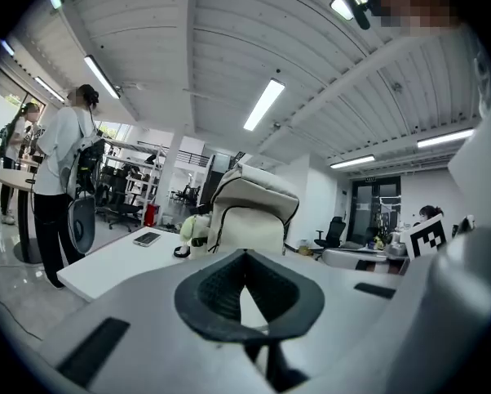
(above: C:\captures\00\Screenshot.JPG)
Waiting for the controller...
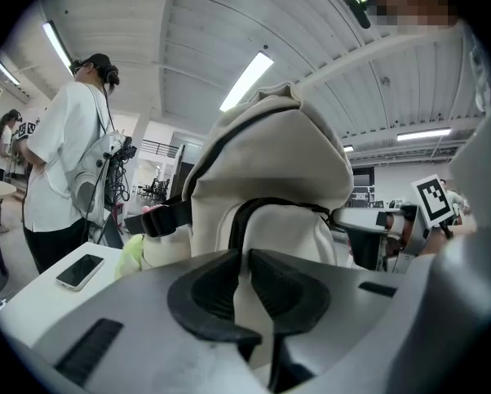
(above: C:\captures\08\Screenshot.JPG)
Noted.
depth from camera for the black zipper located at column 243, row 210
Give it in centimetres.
12 cm
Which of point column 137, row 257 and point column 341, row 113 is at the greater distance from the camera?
point column 341, row 113
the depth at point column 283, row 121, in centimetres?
9 cm
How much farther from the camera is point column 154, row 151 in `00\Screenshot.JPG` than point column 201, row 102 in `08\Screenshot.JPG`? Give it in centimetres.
34 cm
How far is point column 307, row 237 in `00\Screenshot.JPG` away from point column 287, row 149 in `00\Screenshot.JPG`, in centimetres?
256 cm
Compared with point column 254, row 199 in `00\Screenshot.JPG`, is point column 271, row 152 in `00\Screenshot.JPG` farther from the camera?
yes
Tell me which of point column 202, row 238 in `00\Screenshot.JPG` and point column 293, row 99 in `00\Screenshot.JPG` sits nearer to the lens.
point column 202, row 238 in `00\Screenshot.JPG`
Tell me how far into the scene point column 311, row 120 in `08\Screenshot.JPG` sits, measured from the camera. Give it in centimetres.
9 cm
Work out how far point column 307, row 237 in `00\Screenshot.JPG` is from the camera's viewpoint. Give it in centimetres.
305 cm
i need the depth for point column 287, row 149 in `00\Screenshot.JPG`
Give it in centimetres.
339 cm
